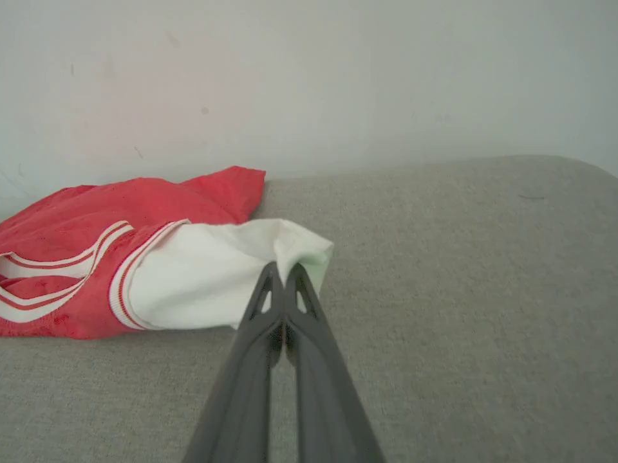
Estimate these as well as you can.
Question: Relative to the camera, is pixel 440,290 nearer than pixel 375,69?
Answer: Yes.

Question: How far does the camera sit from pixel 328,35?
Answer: ~355 mm.

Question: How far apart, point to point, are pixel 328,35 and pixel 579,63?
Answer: ~293 mm.

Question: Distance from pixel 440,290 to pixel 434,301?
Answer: ~10 mm.

